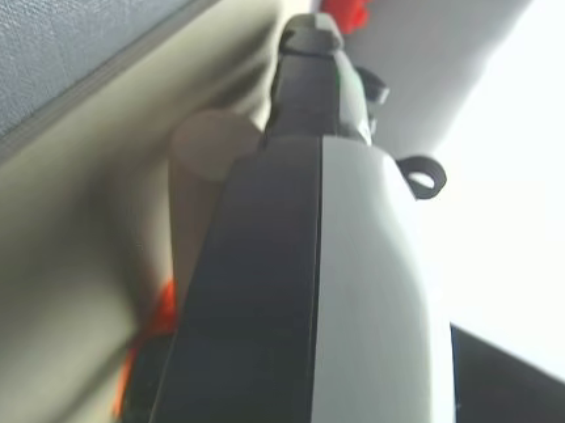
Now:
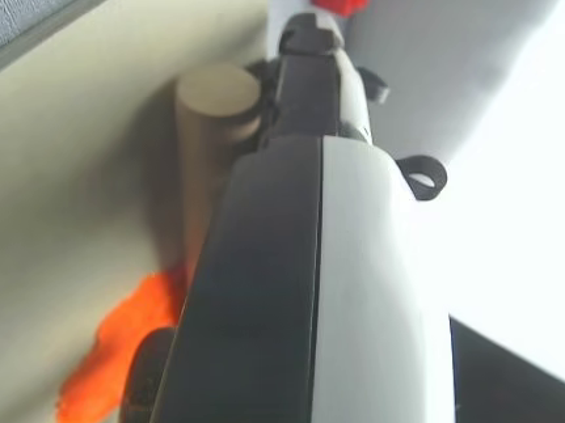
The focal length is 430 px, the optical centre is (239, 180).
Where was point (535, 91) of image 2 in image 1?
[494, 91]
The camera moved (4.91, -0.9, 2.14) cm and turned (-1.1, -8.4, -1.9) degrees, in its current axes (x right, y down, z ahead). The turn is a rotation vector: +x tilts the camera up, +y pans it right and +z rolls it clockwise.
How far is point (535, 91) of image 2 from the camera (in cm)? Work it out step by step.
Match in image 1: (494, 91)
Lens distortion: small
With the camera's turn undone = (494, 91) rotated by (1.1, 8.4, 1.9) degrees = (593, 83)
Disparity in x = 593 − 535 = 58 px
Pixels from centre = 593 − 239 = 354 px
Depth = (focal length × move right − pixels from centre × move ahead) ÷ disparity = (430 × 4.91 − 354 × 2.14) ÷ 58 = (2111.3 − 757.56) ÷ 58 = 1353.74 ÷ 58 = 23.3 cm
